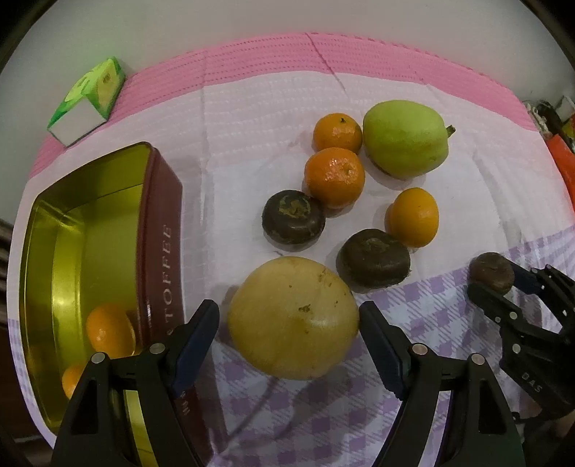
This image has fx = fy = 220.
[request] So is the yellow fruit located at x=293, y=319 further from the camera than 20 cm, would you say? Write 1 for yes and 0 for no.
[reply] 0
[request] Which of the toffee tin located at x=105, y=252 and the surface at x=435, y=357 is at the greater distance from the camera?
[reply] the toffee tin located at x=105, y=252
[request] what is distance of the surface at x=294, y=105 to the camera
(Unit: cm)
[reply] 18.9 cm
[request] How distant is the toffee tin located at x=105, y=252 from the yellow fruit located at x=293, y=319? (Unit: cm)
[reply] 16.5 cm
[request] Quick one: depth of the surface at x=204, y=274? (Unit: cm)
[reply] 13.8 cm
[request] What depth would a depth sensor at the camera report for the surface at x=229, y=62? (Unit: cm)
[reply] 22.6 cm
